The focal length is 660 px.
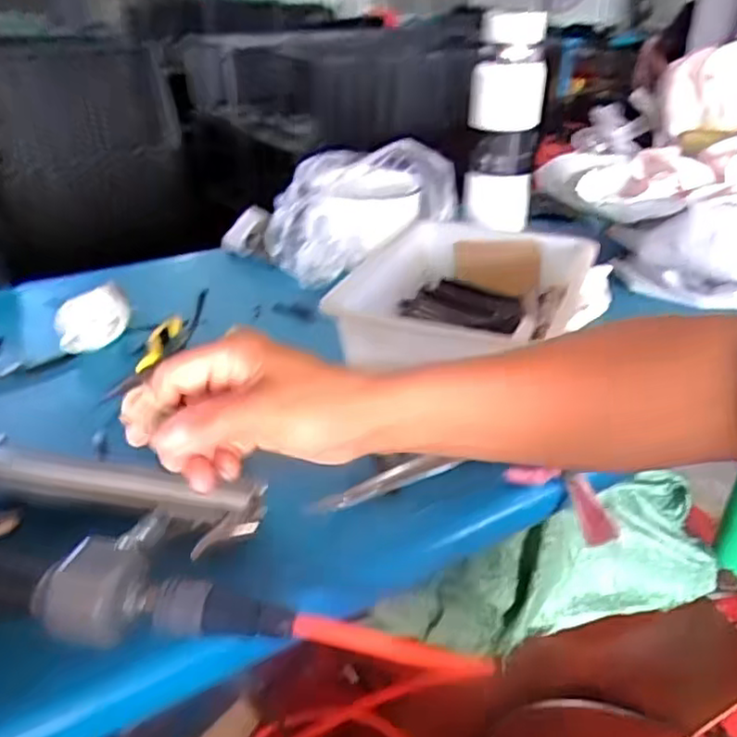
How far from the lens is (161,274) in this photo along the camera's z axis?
812 mm

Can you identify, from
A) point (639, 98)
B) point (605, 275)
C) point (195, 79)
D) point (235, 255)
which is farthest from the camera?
point (195, 79)

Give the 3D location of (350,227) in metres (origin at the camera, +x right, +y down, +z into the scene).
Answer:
(-0.021, -0.175, 0.835)

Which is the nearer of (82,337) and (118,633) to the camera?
(118,633)

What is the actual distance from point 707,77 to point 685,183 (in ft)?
0.66

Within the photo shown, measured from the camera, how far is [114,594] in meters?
0.35

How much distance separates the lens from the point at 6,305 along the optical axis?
2.425 ft

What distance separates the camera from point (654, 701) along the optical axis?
2.722 feet

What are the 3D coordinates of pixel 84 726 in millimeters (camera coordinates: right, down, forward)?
(-146, 185, 337)

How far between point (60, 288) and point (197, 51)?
1.25 metres

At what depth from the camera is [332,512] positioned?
1.460ft

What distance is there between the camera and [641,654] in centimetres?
88.8

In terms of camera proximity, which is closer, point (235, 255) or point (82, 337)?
point (82, 337)

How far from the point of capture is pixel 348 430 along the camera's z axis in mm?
319

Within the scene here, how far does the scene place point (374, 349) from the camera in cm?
55.5

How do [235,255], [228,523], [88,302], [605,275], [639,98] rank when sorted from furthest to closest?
[639,98], [235,255], [605,275], [88,302], [228,523]

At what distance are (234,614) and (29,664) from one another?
110mm

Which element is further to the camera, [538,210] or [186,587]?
[538,210]

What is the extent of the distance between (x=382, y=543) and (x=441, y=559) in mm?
43

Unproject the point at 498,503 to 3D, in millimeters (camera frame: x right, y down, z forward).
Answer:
(92, 96, 463)

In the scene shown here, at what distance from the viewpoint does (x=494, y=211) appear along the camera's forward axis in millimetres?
968

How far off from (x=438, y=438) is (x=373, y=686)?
662 millimetres

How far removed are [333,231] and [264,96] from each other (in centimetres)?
105.9
